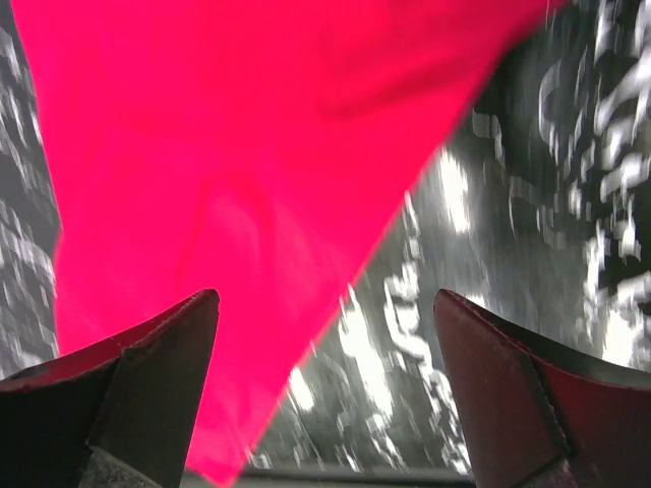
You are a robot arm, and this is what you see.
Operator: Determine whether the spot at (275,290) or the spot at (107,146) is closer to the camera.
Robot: the spot at (107,146)
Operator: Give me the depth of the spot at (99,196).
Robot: ~257 millimetres
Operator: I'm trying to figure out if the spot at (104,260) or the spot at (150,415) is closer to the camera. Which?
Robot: the spot at (150,415)
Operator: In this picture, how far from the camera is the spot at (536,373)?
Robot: ~79 millimetres
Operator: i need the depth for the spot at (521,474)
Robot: ~85 millimetres
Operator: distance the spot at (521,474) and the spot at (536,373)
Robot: ~25 millimetres
